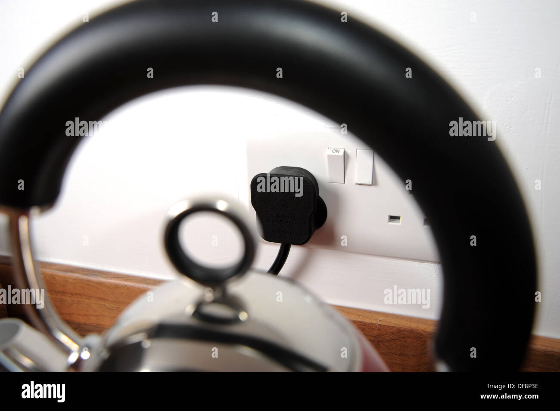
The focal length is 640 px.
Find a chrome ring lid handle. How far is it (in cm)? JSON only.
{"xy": [188, 263], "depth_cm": 25.3}
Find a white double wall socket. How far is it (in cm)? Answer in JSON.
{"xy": [350, 194], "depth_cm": 45.7}
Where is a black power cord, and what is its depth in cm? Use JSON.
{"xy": [287, 208], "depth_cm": 45.4}
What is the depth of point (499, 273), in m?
0.22
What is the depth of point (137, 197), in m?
0.52
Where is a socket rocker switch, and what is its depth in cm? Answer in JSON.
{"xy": [335, 164], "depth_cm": 44.6}
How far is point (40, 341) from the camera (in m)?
0.28
